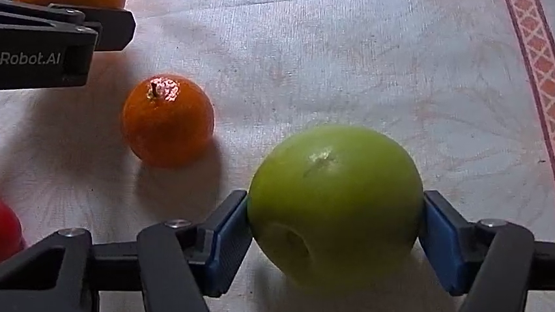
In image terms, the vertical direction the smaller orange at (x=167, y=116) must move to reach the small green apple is down.
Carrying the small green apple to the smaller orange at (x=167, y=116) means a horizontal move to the left in the frame.
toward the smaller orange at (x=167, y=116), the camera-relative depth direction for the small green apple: farther
